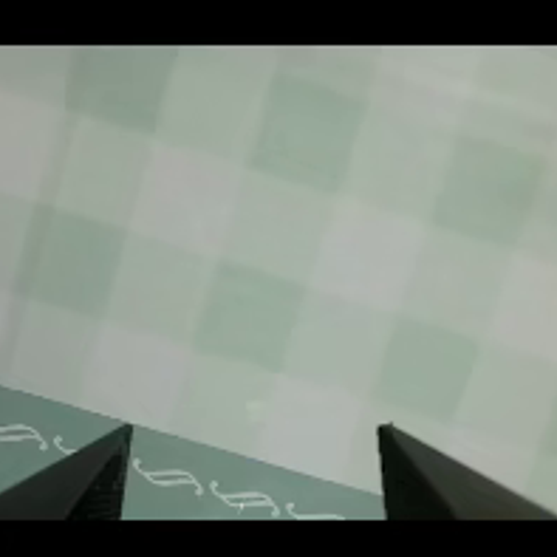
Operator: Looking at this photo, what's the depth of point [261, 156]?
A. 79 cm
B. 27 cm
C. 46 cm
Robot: B
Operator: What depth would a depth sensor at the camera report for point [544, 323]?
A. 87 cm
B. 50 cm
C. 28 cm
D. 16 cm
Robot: C
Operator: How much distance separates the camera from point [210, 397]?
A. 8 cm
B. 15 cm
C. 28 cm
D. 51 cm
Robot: C
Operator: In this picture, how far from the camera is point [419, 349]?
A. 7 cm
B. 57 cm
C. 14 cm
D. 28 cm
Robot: D
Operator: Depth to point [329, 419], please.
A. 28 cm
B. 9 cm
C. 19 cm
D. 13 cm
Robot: A
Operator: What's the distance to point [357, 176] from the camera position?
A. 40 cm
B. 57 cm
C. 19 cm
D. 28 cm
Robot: D
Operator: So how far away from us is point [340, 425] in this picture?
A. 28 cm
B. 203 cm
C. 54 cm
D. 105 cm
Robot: A
